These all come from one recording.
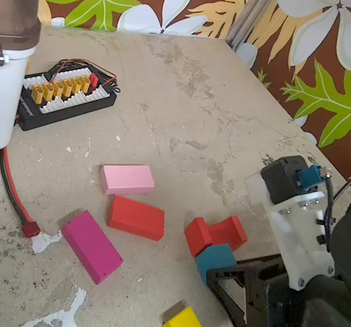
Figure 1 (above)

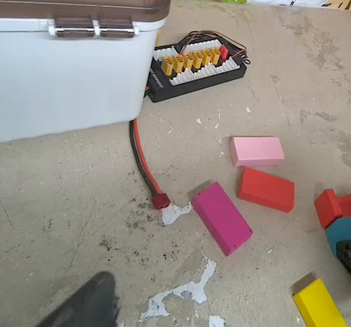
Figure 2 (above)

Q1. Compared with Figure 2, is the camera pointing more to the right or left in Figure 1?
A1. right

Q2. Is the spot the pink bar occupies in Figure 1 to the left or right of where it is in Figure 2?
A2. left

